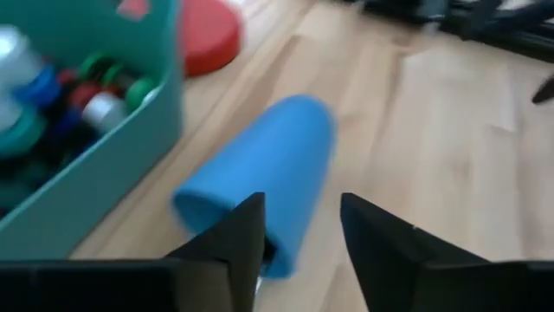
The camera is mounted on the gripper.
nearest pick (the spot at (x=197, y=64), the spot at (x=94, y=185)): spot at (x=94, y=185)
measured depth of the spot at (x=391, y=81) (metres): 0.330
dist the spot at (x=197, y=64) to the spot at (x=94, y=185) (metres): 0.171
the spot at (x=391, y=81) / the spot at (x=79, y=191) distance (metres): 0.321
